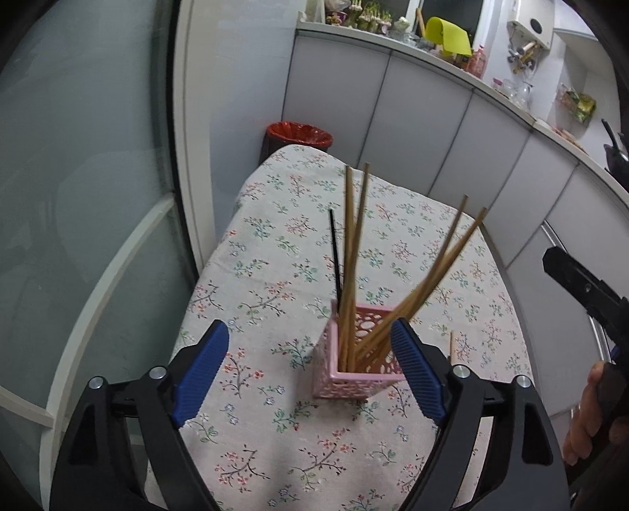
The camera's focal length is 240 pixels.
What's the distance to point (x=385, y=252) from the camera position? 430 mm
I want to know how far point (x=217, y=151) is from the camera. 538 mm
Length of the straight line joining point (x=385, y=252) and point (x=214, y=295)? 300 mm
I need to know which is nearer the camera, point (x=365, y=281) or point (x=214, y=295). point (x=214, y=295)
In terms of depth, which comes first from the camera: point (x=291, y=248) or point (x=303, y=300)? point (x=303, y=300)
